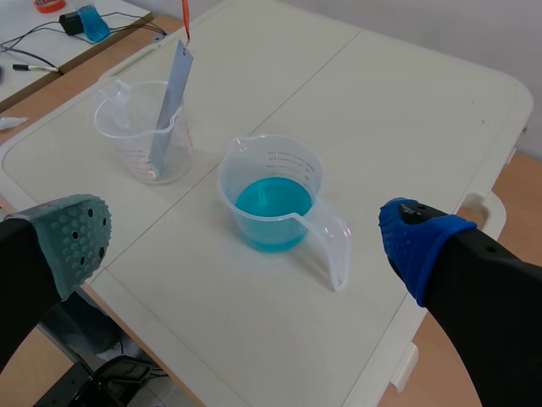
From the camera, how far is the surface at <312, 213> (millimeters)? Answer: around 271 millimeters
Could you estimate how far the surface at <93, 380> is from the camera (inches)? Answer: around 17.3 inches
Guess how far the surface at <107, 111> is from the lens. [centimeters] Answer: around 35.5 centimeters
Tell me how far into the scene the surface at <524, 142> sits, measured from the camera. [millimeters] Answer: around 630 millimeters
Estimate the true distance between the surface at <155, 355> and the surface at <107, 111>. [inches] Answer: around 10.0 inches
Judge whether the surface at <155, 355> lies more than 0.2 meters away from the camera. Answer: yes
